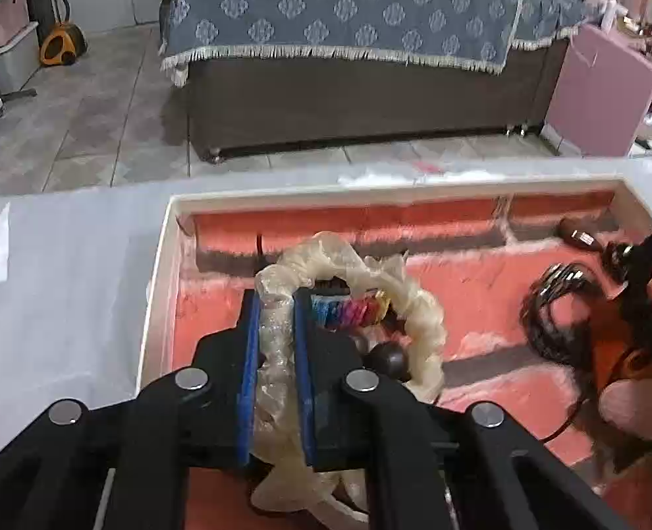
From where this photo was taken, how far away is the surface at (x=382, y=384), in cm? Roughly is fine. 8 cm
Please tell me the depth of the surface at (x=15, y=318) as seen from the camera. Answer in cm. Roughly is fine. 18 cm
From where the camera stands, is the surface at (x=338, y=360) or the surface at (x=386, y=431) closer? the surface at (x=386, y=431)
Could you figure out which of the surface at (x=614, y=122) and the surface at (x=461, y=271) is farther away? the surface at (x=614, y=122)
